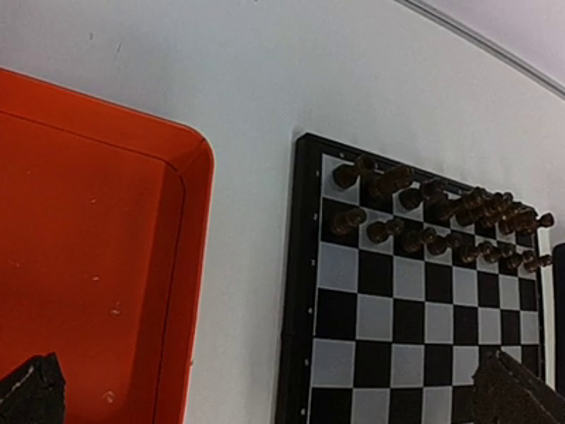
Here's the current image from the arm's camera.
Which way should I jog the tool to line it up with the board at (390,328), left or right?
Right, I think.
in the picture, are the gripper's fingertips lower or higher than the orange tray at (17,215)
The gripper's fingertips are lower in the picture.
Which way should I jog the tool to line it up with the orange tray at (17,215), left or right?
Left, I think.
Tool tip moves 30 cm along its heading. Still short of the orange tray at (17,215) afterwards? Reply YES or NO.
NO
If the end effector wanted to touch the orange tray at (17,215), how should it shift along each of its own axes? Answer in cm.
Move 14.3 cm left, 5.5 cm down and 14.1 cm forward.
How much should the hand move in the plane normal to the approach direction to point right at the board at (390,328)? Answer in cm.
Aligning the claw with the board at (390,328) in the gripper's frame takes 8.4 cm right and 16.3 cm down.
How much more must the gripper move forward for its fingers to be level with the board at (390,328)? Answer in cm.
16.4 cm from the fingertips.
